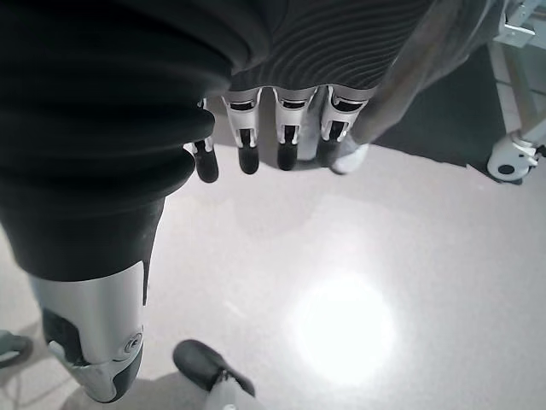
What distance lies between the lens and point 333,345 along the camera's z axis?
0.598 meters

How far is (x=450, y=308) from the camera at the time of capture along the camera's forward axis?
654mm

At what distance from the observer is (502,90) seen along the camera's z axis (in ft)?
3.619

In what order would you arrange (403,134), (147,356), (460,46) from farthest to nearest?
(403,134) → (147,356) → (460,46)

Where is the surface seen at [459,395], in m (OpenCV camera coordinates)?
(0.428, 0.415, 0.578)

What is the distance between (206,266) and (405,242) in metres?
0.538

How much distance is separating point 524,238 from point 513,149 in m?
0.272

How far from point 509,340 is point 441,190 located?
421 mm

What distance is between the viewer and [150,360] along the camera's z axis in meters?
0.570

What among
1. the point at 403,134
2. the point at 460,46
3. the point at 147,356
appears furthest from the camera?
the point at 403,134

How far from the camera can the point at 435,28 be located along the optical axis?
0.342 metres

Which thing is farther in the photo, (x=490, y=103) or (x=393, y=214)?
(x=490, y=103)

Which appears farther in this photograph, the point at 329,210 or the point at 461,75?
the point at 461,75

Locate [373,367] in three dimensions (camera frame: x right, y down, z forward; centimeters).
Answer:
(23.6, 35.4, 58.6)

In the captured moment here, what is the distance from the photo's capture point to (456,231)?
74.9 centimetres

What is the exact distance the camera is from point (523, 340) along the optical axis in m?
0.642

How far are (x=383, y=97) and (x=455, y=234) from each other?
0.483 meters

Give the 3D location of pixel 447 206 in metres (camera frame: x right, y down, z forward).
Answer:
(0.540, -0.011, 0.782)

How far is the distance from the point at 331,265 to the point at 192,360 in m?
0.385

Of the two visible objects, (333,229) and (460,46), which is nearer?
(460,46)

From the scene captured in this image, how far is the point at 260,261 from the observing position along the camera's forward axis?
0.659 m

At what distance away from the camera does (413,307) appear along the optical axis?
64.5cm

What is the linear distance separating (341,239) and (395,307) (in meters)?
0.205
